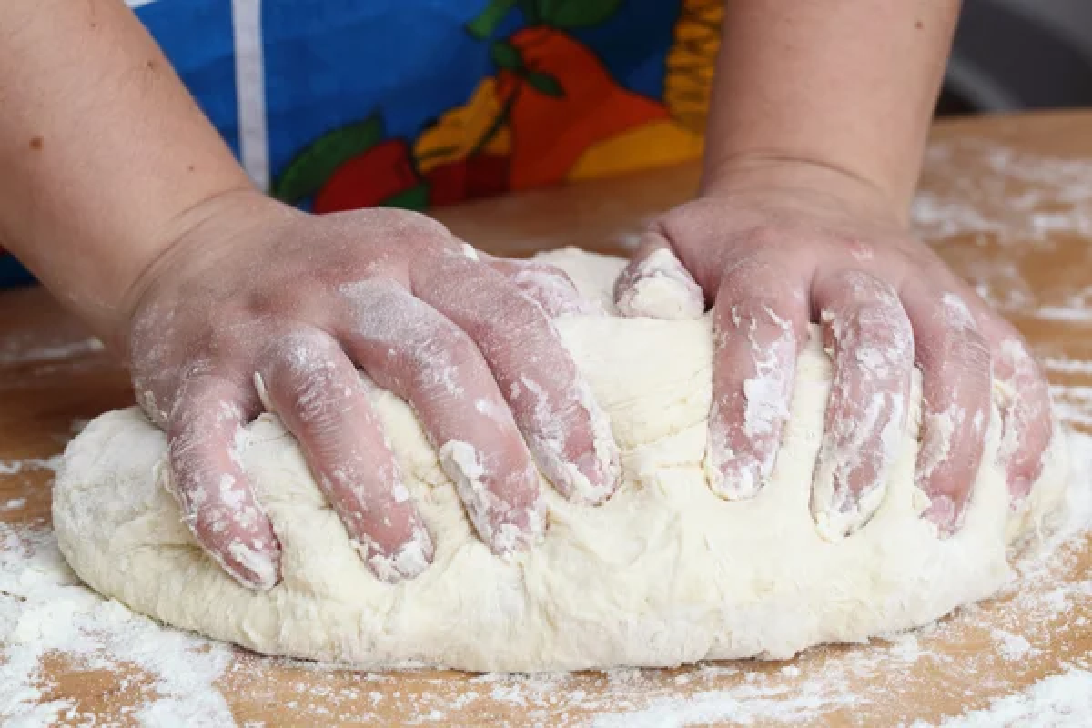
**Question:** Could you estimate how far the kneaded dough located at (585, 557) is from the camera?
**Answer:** Depth: 66.5 cm.

